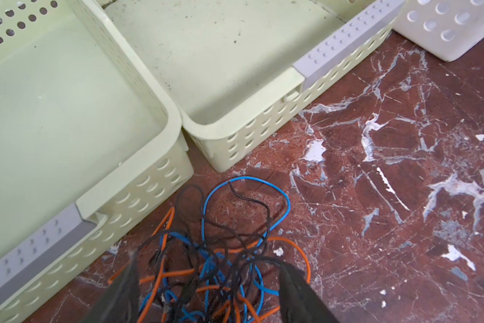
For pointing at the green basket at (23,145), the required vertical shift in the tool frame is down.
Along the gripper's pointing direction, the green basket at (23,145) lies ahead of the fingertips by 14.7 cm.
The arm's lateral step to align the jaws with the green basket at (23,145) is 18.0 cm left.
